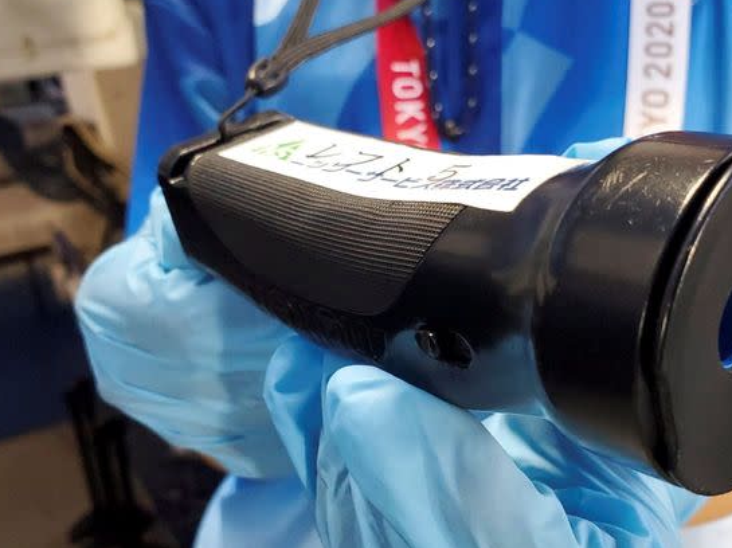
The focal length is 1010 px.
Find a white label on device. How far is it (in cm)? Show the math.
Location: (396, 167)
Edge pixels: (222, 151), (579, 164)
Apparent size = √((579 - 222)² + (164 - 151)²) = 357 px
Real size ≈ 8.2 cm
Distance = focal length × real size / apparent size = 1010 × 8.2 / 357 = 23.2 cm
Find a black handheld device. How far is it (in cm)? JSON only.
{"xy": [541, 274], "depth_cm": 18.5}
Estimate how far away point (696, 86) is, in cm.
33.9
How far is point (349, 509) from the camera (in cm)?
25.3
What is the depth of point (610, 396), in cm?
18.0
